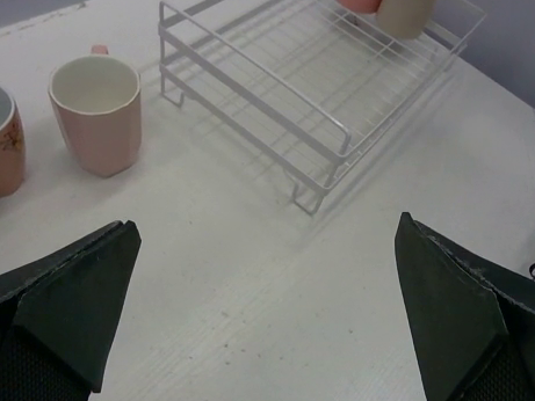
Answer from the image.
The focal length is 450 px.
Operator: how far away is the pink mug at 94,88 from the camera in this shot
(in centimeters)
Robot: Approximately 45.7 cm.
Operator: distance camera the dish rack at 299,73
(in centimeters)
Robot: I'd say 66.1 cm.
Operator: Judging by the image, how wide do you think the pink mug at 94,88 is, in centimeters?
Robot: Best guess: 7.8 cm.
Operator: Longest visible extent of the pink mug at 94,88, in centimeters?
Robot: Roughly 12.0 cm at its longest.
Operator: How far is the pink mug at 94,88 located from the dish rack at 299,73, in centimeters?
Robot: About 30.2 cm.
